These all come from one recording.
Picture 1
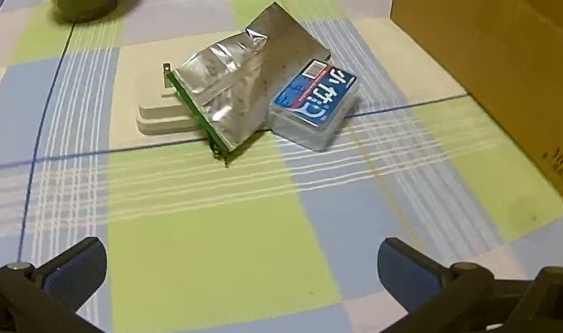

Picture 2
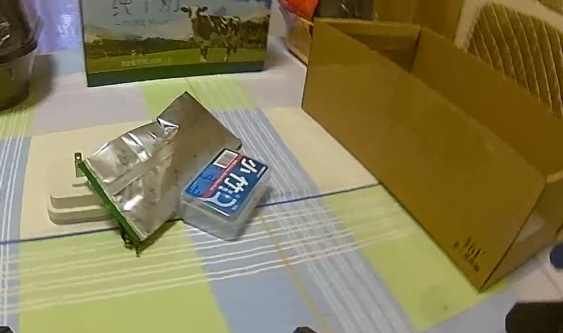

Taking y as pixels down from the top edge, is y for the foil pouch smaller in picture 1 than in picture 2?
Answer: yes
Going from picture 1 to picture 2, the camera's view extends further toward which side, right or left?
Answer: right
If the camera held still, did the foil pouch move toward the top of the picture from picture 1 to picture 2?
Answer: no
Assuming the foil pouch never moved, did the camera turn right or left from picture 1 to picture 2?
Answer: right
